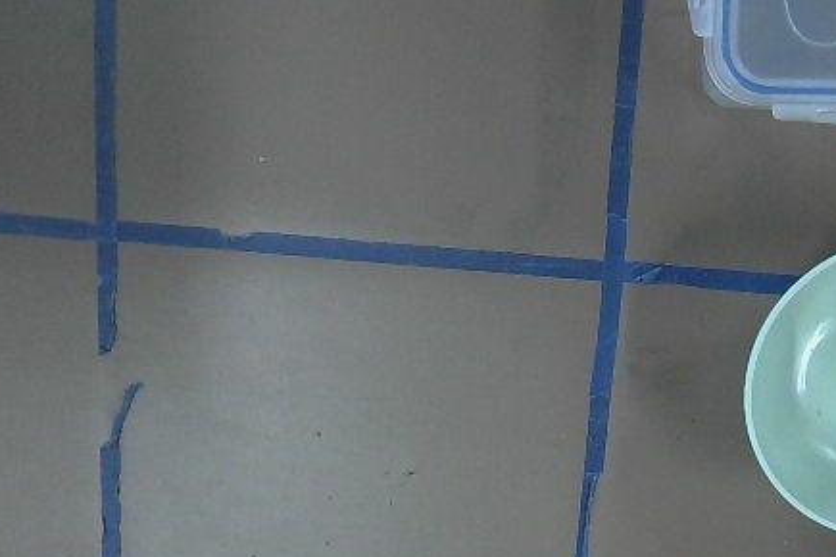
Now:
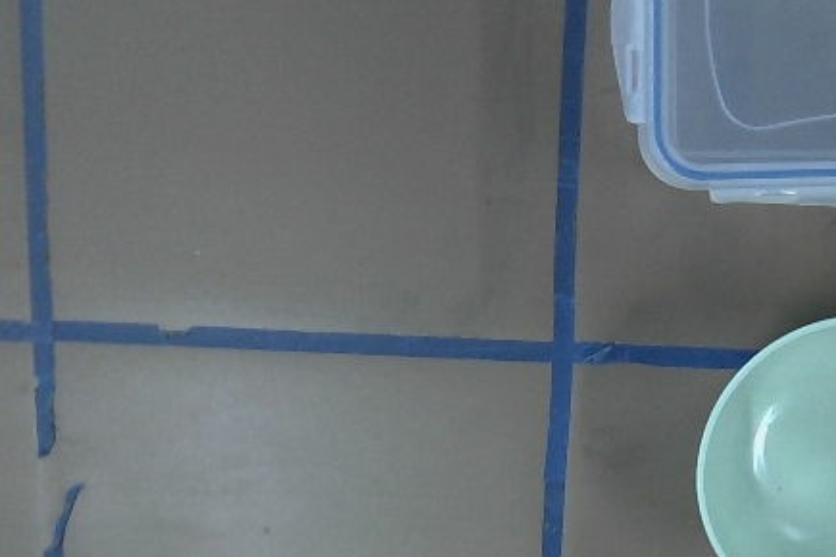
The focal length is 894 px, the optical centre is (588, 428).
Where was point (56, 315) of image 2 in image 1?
[121, 217]
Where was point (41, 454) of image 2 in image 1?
[102, 351]
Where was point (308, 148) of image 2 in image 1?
[373, 59]
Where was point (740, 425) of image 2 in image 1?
[785, 347]
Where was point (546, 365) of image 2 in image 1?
[597, 284]
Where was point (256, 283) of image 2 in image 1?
[318, 190]
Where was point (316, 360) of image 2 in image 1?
[373, 269]
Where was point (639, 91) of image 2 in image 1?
[707, 2]
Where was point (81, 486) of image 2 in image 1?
[140, 385]
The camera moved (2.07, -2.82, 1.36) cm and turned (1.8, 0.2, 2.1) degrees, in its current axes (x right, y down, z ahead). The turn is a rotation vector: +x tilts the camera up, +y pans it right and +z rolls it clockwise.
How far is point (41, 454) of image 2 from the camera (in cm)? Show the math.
In image 1: (102, 351)
Lens distortion: small
With the camera's turn undone = (102, 351) rotated by (-1.8, -0.2, -2.1) degrees = (97, 397)
Parallax in y = 397 - 454 = -57 px
Pixels from centre = 397 - 428 = -31 px
Depth = (focal length * move down - pixels from centre * move ahead) / parallax = (894 * (-2.82) - (-31) * 1.36) / (-57) = (-2521.08 - (-42.16)) / (-57) = -2478.92 / (-57) = 43.5 cm
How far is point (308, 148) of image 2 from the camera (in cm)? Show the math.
In image 1: (373, 59)
Lens distortion: small
With the camera's turn undone = (373, 59) rotated by (-1.8, -0.2, -2.1) degrees = (360, 99)
Parallax in x = 360 - 308 = 52 px
Pixels from centre = 360 - 588 = -228 px
Depth = (focal length * move right - pixels from centre * move ahead) / parallax = (894 * 2.07 - (-228) * 1.36) / 52 = (1850.58 - (-310.08)) / 52 = 2160.66 / 52 = 41.6 cm
